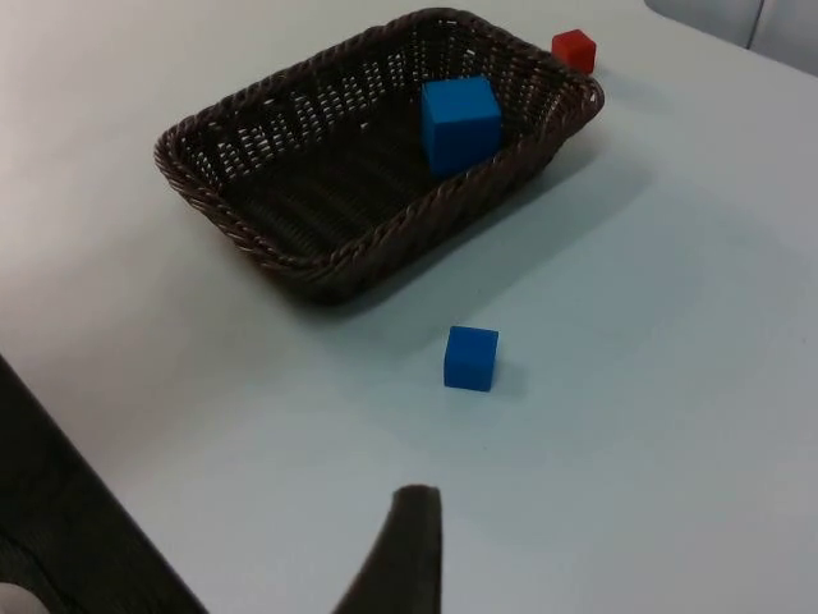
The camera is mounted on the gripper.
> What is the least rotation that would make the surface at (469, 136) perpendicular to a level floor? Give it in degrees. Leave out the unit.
2
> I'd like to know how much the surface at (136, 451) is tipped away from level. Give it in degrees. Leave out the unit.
0
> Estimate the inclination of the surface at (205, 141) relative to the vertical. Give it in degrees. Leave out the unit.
20
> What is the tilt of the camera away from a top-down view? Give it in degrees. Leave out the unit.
43
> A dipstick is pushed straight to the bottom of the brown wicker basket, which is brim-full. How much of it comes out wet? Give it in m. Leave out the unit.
0.06
